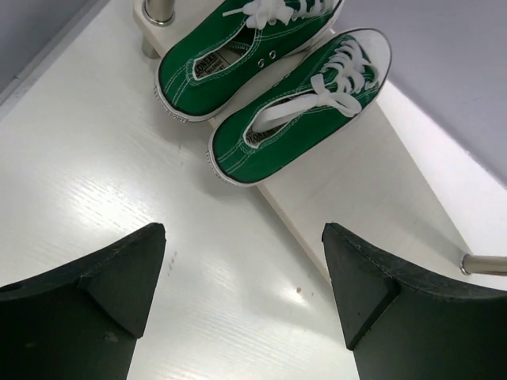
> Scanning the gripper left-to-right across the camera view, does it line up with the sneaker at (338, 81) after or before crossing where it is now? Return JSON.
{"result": "after"}
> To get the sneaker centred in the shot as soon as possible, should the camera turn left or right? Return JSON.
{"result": "right"}
